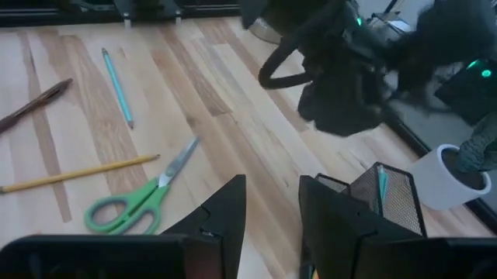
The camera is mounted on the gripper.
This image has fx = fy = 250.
If the camera turned away from the thin teal pen at (123, 103) by mistake, from which edge of the view would the thin teal pen at (123, 103) leave, right or left?
Left
Suppose the thin teal pen at (123, 103) were carried across to the other side of the gripper. Would the gripper then be to the left of it, as the camera sees it?
Yes
Looking at a transparency of this image from its reverse side, is the green-handled scissors at (142, 201) to the right or left?
Right
